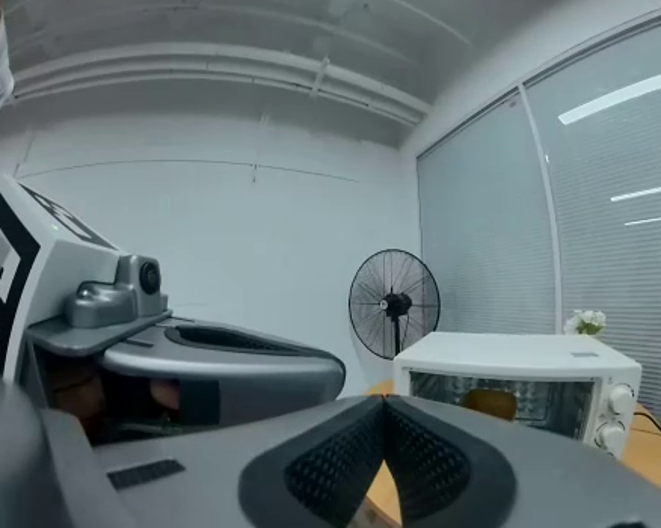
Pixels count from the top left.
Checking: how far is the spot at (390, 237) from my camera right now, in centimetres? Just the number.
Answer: 200.9
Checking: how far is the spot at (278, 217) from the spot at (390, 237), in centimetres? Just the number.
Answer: 96.5
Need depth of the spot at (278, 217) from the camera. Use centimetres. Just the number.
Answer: 180.2
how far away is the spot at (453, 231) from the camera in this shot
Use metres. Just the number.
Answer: 1.425
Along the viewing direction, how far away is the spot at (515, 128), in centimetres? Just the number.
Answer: 93.6
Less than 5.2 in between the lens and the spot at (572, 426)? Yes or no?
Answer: No.
